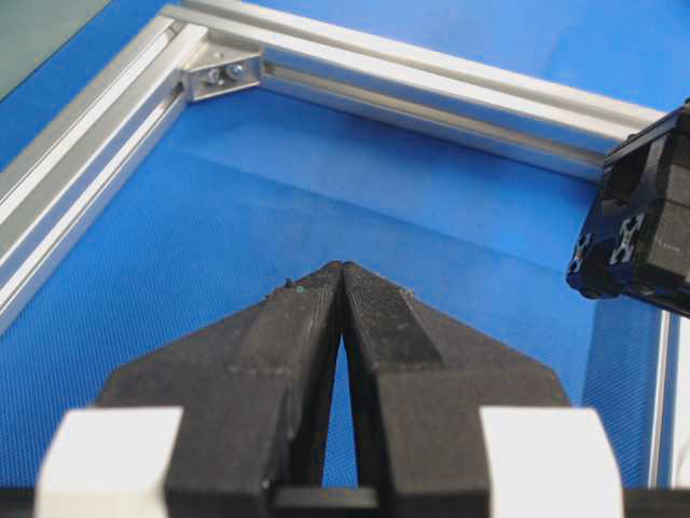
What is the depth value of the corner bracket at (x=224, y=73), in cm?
33.8

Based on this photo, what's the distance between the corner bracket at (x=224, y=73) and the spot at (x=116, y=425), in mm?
293

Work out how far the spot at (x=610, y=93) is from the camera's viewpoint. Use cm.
37.2

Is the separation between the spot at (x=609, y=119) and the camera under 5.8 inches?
no

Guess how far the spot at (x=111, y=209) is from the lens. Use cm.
29.9

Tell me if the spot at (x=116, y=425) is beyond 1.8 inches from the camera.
yes

